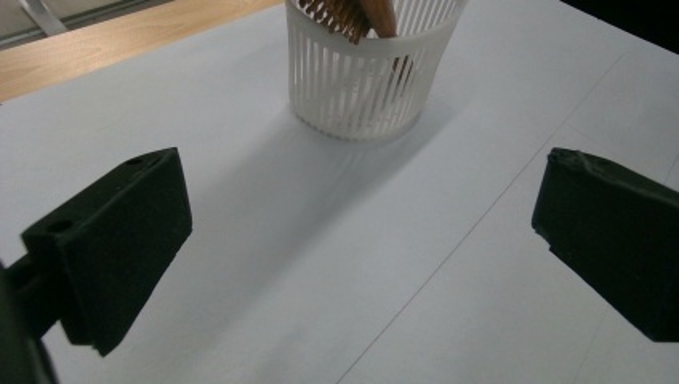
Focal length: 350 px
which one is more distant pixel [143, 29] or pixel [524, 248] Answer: pixel [143, 29]
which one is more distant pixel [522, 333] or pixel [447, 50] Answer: pixel [447, 50]
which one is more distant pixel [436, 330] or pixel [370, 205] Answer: pixel [370, 205]
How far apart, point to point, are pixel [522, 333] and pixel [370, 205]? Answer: around 0.120 metres
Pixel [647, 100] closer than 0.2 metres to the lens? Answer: no
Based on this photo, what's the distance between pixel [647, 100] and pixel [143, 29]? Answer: around 0.530 metres
